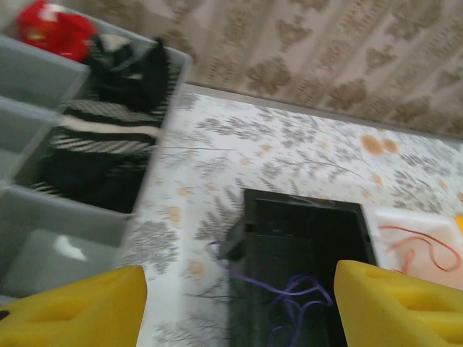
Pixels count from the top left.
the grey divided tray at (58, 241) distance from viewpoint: 23.4 cm
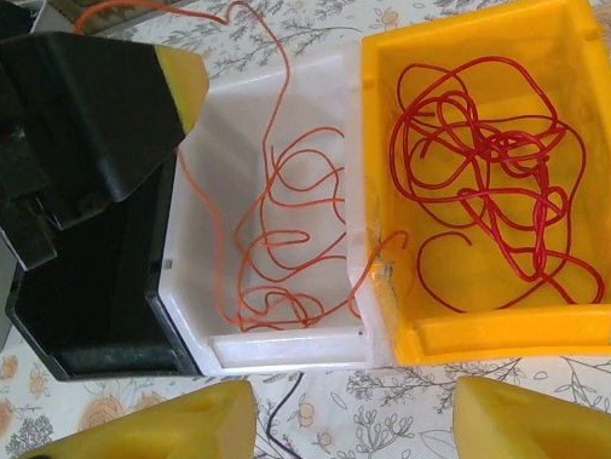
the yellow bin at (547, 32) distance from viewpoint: 25.1 cm
